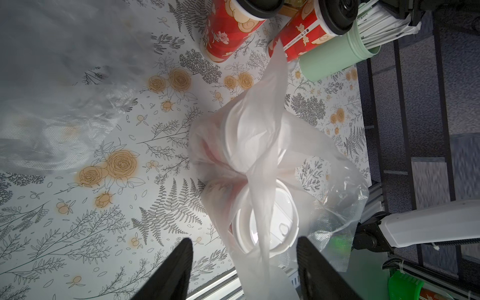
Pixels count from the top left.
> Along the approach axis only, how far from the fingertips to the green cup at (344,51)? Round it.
37 centimeters
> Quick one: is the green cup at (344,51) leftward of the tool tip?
no
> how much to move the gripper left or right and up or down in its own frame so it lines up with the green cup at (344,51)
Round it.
23 centimeters right; 10 centimeters up
